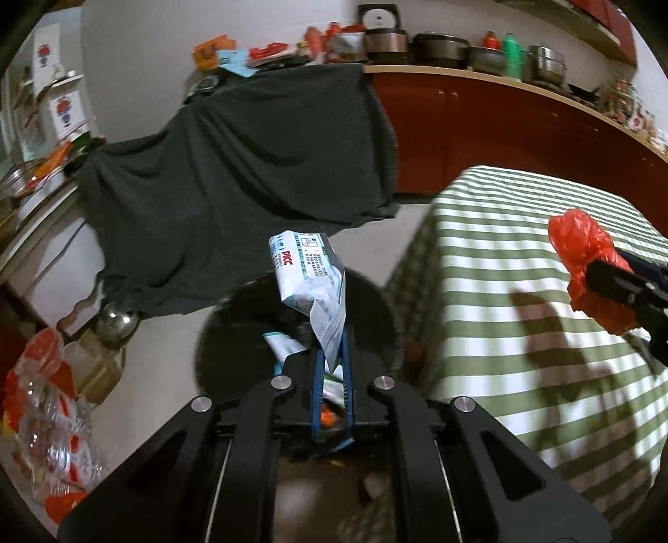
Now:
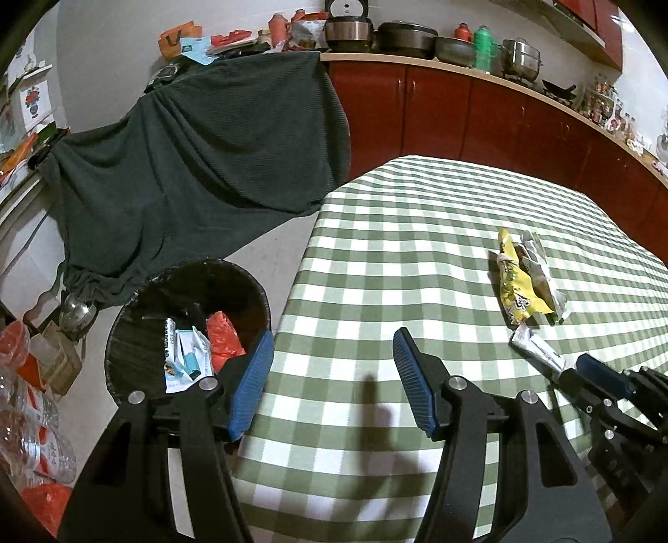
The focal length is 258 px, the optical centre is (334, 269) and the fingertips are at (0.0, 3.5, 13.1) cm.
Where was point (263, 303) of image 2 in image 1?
[386, 303]
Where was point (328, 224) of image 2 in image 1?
[449, 226]
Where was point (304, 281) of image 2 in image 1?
[454, 275]
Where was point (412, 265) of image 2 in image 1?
[529, 260]
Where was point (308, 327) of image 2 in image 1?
[472, 314]
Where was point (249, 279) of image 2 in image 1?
[367, 281]
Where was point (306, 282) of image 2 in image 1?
[456, 276]
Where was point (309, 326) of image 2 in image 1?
[473, 313]
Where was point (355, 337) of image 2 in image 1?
[510, 319]
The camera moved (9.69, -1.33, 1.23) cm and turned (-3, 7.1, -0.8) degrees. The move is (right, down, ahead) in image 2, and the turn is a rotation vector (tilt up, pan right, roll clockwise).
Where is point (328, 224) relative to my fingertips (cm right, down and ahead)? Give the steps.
In image 1: (449, 226)
Lens distortion: too large to triangulate
Depth by eye ≈ 24.7 cm
Right of the camera = (x - centre x) × depth / focal length = (328 - 334) × 24.7 / 258 = -0.6 cm
Down from the camera = (y - centre y) × depth / focal length = (224 - 269) × 24.7 / 258 = -4.3 cm
Offset = (right, down, depth) - fingertips = (-0.6, -4.3, 24.7) - (0.0, 3.5, 13.1) = (-0.6, -7.8, 11.6) cm
Is that point where the fingertips would close? no
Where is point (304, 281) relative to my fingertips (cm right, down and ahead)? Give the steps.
In image 1: (454, 275)
Lens distortion: too large to triangulate
Depth by eye ≈ 19.6 cm
Right of the camera = (x - centre x) × depth / focal length = (304 - 334) × 19.6 / 258 = -2.3 cm
Down from the camera = (y - centre y) × depth / focal length = (281 - 269) × 19.6 / 258 = 0.9 cm
Offset = (right, down, depth) - fingertips = (-2.3, 0.9, 19.6) - (0.0, 3.5, 13.1) = (-2.3, -2.6, 6.5) cm
Is that point where the fingertips would close? no
